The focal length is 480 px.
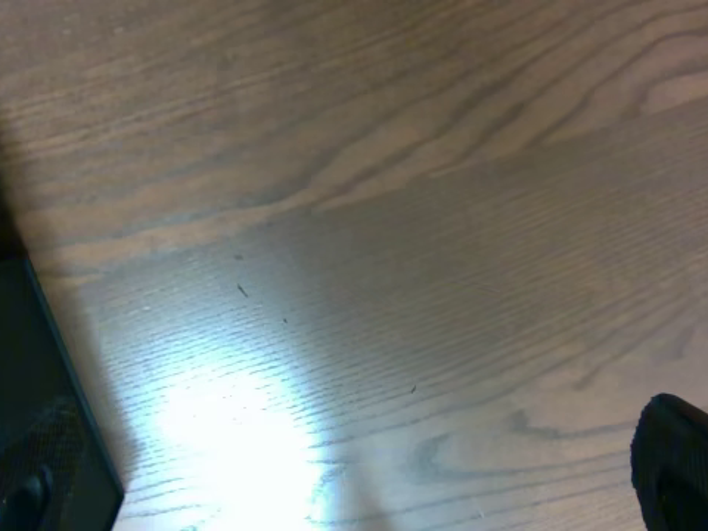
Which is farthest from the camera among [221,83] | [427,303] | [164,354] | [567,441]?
[567,441]

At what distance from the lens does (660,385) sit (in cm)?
38.3

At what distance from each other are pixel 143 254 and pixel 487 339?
241mm

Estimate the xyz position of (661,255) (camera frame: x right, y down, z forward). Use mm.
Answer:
(217, -7, 361)

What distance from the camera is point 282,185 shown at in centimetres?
30.0

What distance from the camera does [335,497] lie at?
0.350 meters

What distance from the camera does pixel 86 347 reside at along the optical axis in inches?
11.64

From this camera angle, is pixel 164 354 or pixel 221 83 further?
pixel 164 354

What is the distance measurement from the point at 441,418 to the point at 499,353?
0.204 ft

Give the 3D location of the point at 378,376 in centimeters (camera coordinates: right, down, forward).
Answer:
(1.6, 7.8, 33.7)

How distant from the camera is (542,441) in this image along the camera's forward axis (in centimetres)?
37.4

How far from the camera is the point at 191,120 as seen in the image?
0.282 meters

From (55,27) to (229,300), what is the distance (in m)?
0.191

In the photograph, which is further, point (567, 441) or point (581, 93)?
point (567, 441)

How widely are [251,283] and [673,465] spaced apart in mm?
256

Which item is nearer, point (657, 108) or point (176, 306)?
point (176, 306)

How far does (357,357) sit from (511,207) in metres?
0.145

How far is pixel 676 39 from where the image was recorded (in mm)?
330

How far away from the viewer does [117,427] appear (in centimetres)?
30.9

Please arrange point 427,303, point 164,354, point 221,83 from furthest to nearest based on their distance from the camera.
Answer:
point 427,303
point 164,354
point 221,83

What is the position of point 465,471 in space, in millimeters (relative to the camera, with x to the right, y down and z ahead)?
(82, 154, 366)

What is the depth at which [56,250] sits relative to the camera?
281mm

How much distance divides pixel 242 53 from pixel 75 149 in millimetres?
116
